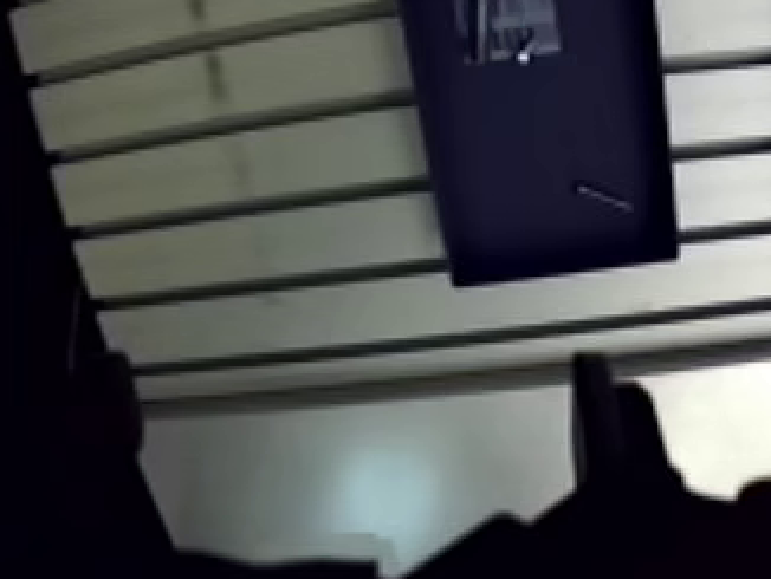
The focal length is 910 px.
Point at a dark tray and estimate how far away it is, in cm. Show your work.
Position in the image: (545, 131)
Edge pixels: (418, 92), (659, 60)
Size in pixels = √((659 − 418)² + (92 − 60)²) = 243 px
Actual size ≈ 12.7 cm
Depth = focal length × actual size ÷ size in pixels = 910 × 12.7 ÷ 243 = 47.6 cm
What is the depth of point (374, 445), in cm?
56.7
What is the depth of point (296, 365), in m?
0.56
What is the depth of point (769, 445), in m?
0.55
